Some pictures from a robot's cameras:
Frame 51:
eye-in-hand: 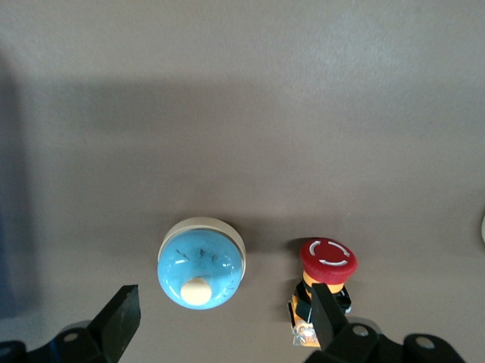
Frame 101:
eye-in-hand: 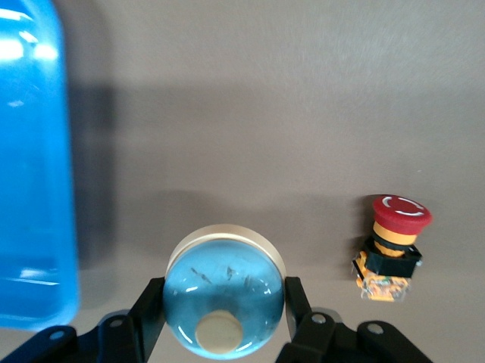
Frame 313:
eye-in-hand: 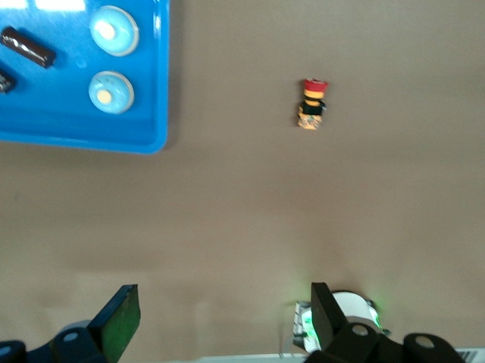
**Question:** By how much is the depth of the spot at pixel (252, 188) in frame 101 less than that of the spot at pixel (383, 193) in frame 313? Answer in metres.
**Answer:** 0.364 meters

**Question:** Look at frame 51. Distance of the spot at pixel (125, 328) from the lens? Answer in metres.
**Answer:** 0.131 meters

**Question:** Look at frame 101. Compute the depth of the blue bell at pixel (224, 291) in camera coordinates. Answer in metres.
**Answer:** 0.124 meters

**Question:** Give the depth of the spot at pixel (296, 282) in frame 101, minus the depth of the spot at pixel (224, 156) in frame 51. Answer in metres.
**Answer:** -0.053 meters

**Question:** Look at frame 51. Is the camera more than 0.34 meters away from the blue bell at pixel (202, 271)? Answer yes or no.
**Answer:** no

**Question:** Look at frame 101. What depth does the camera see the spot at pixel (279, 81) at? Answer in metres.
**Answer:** 0.200 meters

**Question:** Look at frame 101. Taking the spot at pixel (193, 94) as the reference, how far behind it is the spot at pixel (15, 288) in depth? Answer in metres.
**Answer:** 0.049 meters

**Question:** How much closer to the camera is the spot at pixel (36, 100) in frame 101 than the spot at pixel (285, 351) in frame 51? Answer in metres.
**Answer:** 0.051 meters

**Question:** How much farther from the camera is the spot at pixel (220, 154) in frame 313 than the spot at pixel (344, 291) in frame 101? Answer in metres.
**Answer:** 0.280 meters

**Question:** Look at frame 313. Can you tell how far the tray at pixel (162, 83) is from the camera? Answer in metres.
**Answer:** 0.447 meters

